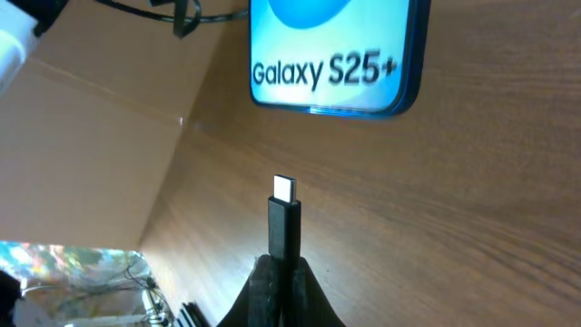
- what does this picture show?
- a black gripper points toward a phone with galaxy s25+ on its face, lying on a brown wooden surface.
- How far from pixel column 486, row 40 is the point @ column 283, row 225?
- Approx. 14.3in
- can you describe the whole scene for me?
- a phone with a light blue face reading galaxy s25+ sits at the top on a brown wood-look surface, with a black cable to its left. a slim black piece with a silver tip sticks up from the black gripper at the bottom. a beige panel runs along the left, with some blurry clutter in the lower left corner.
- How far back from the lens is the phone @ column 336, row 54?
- Approx. 3.6in
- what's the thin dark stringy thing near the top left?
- it's a black cable.
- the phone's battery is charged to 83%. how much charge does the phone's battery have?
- the phone's battery is at 83%.
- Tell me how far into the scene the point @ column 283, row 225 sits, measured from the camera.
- Approx. 3.5in
